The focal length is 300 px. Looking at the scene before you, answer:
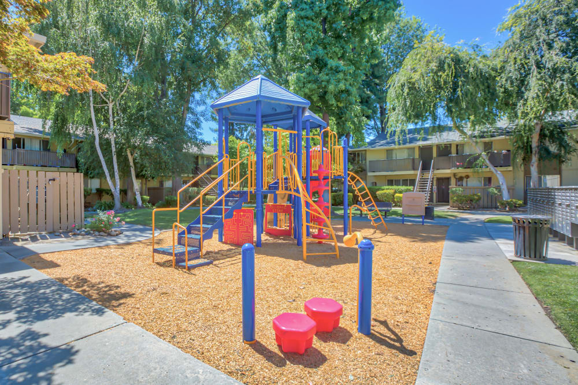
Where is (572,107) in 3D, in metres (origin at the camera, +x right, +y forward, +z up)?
(14.34, 15.27, 4.33)

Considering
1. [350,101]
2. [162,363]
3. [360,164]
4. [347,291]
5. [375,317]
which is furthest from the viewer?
[360,164]

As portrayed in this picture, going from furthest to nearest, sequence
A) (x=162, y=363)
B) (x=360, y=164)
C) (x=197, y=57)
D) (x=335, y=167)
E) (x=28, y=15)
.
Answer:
(x=360, y=164) → (x=197, y=57) → (x=335, y=167) → (x=28, y=15) → (x=162, y=363)

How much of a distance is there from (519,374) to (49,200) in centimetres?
1359

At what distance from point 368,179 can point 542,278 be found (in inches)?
1072

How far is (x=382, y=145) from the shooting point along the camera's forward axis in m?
30.7

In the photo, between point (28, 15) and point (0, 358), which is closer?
point (0, 358)

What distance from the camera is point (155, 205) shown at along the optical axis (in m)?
27.2

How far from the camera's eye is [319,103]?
1672 centimetres

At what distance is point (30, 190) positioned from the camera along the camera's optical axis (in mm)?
10211

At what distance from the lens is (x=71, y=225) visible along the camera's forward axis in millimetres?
11477

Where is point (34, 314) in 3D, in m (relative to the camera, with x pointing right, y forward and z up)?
(-3.26, 3.88, -1.57)

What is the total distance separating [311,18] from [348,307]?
16.2 m

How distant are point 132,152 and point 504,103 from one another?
1002 inches

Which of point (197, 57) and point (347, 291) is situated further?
point (197, 57)

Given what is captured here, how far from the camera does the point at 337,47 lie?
16781 mm

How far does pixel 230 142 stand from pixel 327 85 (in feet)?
58.0

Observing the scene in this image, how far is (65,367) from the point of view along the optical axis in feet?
8.98

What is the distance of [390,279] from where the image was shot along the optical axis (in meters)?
5.60

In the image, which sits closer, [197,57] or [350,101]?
[350,101]

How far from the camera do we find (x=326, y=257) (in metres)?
7.55

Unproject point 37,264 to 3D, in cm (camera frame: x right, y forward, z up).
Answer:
(-548, 659, -158)

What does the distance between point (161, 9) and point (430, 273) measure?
24022 mm
